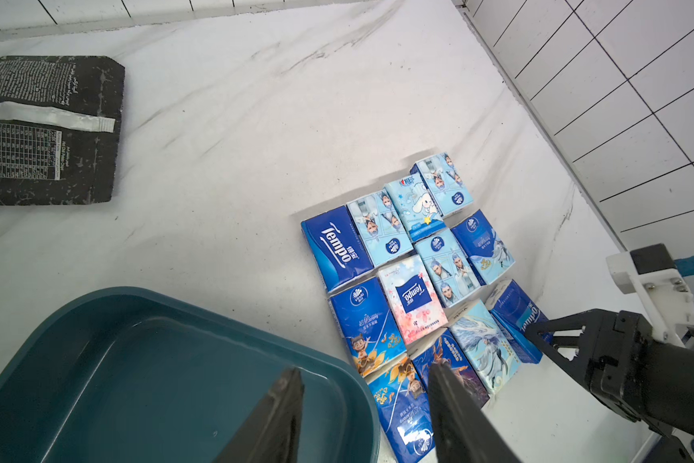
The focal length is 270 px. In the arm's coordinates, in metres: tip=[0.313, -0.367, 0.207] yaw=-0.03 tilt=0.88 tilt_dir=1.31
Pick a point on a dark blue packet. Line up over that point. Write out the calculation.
Dark blue packet: pixel (518, 319)
Where the gripper would land: (316, 355)
Gap right in the picture ≈ 0.220 m
Gap up in the picture ≈ 0.029 m
Picture right, in the arm's axes = (cos(yaw), sin(yaw)) = (cos(-0.03), sin(-0.03)) = (1.000, -0.030)
Picture up, in the arm's axes = (-sin(yaw), cos(yaw)) = (0.030, 1.000)
Move = gap right * picture right + gap up * picture up = 0.220 * (1.000, -0.030) + 0.029 * (0.030, 1.000) = (0.221, 0.022) m
New position = tip + move = (0.313, -0.367) + (0.221, 0.022) = (0.534, -0.345) m
Length of the move = sqrt(0.221^2 + 0.022^2) = 0.222 m
Lined up already (within 0.02 m)? 0.222 >= 0.02, so no
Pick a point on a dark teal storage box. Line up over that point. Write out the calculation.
Dark teal storage box: pixel (147, 377)
Where the gripper would land: (316, 355)
Gap right in the picture ≈ -0.132 m
Gap up in the picture ≈ -0.017 m
Picture right, in the arm's axes = (cos(yaw), sin(yaw)) = (cos(-0.03), sin(-0.03)) = (1.000, -0.030)
Picture up, in the arm's axes = (-sin(yaw), cos(yaw)) = (0.030, 1.000)
Move = gap right * picture right + gap up * picture up = -0.132 * (1.000, -0.030) + (-0.017) * (0.030, 1.000) = (-0.133, -0.013) m
New position = tip + move = (0.313, -0.367) + (-0.133, -0.013) = (0.180, -0.380) m
Length of the move = sqrt((-0.133)^2 + (-0.013)^2) = 0.134 m
Lined up already (within 0.02 m)? 0.134 >= 0.02, so no
